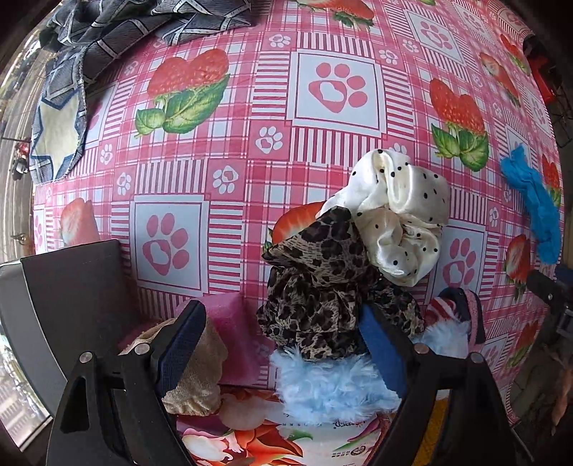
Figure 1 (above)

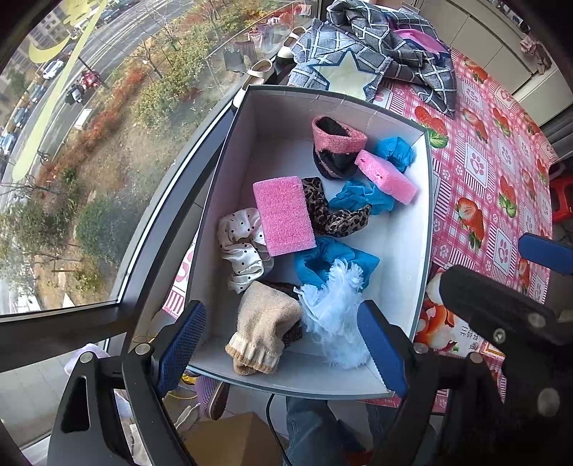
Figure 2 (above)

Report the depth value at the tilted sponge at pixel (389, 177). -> Maybe 19.6 cm.
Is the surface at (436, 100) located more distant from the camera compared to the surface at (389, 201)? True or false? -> true
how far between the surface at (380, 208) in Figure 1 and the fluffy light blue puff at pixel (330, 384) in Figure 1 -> 10.1 cm
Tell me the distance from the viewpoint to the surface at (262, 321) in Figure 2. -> That's 17.2 cm.
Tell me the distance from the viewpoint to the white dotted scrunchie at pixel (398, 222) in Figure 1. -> Estimated at 10.0 cm.
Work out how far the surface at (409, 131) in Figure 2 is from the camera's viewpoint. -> The camera is 19.3 cm from the surface at (409, 131) in Figure 2.
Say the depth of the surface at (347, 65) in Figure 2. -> The camera is 25.9 cm from the surface at (347, 65) in Figure 2.
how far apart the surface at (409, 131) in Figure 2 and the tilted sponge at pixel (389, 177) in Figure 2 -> My estimate is 6.9 cm.
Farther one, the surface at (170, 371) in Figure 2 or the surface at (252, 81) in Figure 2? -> The more distant is the surface at (252, 81) in Figure 2.
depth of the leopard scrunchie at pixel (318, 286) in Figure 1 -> I'd estimate 11.1 cm.
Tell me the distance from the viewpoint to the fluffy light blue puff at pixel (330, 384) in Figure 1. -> Estimated at 10.8 cm.
